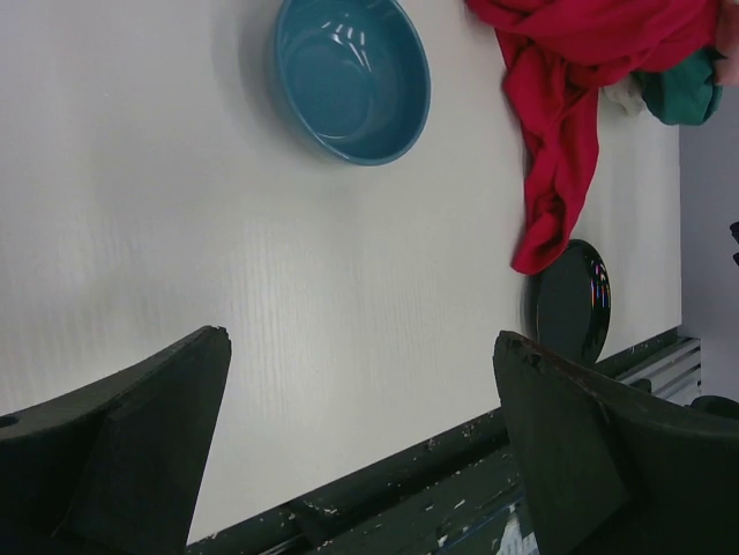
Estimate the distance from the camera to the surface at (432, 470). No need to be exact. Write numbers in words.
thirty-nine centimetres
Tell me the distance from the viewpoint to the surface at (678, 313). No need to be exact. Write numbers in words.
seventy-one centimetres
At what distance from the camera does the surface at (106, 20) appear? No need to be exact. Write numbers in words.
twenty-three centimetres
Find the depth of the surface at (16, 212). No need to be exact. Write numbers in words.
twenty-one centimetres
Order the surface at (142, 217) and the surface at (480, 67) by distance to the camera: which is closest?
the surface at (142, 217)
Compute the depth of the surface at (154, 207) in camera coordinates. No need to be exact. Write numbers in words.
twenty-five centimetres
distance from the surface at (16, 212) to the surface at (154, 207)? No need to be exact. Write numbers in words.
six centimetres
